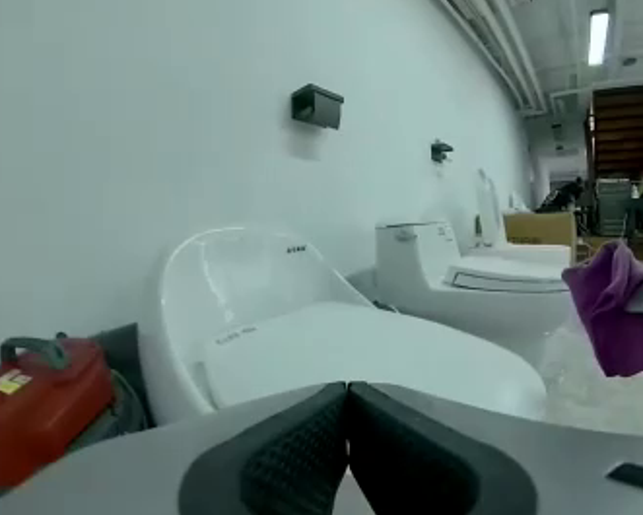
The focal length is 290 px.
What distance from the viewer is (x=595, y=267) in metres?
0.220

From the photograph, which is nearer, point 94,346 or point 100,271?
point 94,346

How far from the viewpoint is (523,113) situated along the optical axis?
13.826 feet

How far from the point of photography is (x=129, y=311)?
0.678 meters

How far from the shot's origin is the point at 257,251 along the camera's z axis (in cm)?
58.6

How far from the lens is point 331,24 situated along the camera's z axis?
1092mm

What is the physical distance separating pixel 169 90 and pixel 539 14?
3.852 meters

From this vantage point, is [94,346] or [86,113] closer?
[94,346]

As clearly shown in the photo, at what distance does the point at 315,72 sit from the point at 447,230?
0.865m

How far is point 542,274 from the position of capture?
2.506 ft

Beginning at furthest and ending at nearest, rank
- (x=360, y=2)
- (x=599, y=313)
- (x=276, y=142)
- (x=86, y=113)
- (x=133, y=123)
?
(x=360, y=2) → (x=276, y=142) → (x=133, y=123) → (x=86, y=113) → (x=599, y=313)

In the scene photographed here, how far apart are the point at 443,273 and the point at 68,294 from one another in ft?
3.778

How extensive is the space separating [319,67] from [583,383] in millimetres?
1628

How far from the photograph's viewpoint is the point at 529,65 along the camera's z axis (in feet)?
8.831

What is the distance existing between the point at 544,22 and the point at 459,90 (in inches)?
73.91

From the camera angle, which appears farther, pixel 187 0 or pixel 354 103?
pixel 354 103

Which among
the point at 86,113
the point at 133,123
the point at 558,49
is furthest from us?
the point at 558,49

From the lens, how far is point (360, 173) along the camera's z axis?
127.3 centimetres

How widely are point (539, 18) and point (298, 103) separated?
11.534 ft

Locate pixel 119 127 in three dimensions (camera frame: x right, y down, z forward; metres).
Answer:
(-0.515, -0.321, 0.630)

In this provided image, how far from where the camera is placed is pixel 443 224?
119.7 centimetres

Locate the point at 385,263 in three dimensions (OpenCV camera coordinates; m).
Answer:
(0.237, 0.023, 1.071)

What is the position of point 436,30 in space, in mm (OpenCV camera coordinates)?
(878, -1783, 1834)
